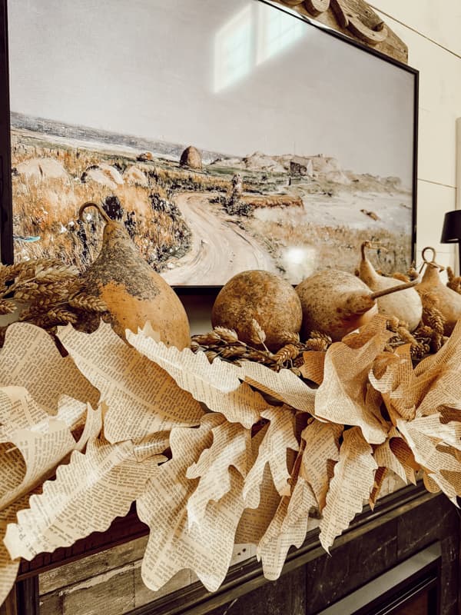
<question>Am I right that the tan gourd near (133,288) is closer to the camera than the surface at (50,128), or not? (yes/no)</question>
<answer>Yes.</answer>
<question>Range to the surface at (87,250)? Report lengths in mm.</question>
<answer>That's 990 mm.</answer>
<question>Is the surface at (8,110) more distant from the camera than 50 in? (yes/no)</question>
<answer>No.</answer>
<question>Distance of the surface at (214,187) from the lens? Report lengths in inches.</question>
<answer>Somewhere near 45.0 in.</answer>
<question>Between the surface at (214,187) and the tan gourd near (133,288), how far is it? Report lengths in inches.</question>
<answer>17.0 in</answer>
